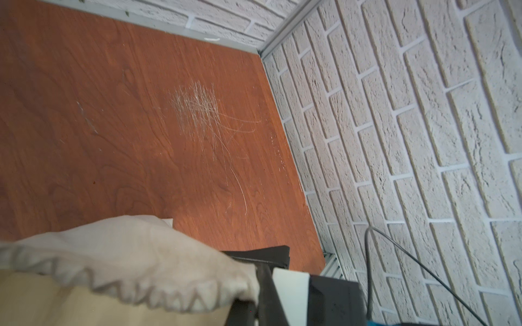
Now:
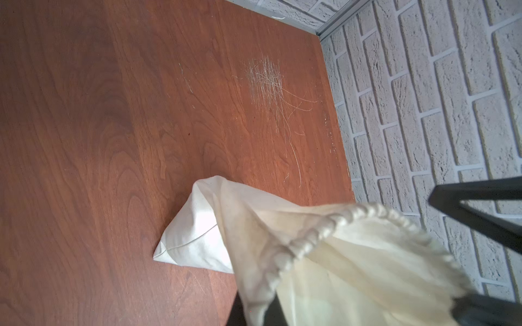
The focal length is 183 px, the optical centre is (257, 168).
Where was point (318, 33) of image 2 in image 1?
[259, 51]
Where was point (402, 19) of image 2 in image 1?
[330, 38]
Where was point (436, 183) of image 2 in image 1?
[378, 193]
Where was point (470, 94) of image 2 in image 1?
[393, 108]
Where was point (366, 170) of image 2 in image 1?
[318, 182]
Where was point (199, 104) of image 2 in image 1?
[107, 145]
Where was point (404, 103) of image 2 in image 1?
[342, 117]
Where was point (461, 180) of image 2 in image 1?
[397, 189]
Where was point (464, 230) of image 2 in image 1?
[405, 235]
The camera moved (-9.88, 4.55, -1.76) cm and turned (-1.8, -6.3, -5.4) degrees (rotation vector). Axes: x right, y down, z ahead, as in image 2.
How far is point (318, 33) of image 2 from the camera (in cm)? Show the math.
In image 1: (259, 51)
Lens distortion: small, but non-square pixels can throw off triangulation
Estimated depth: about 64.4 cm
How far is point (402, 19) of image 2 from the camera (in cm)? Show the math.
In image 1: (330, 38)
Lens distortion: small, but non-square pixels can throw off triangulation
Estimated depth: about 49.4 cm
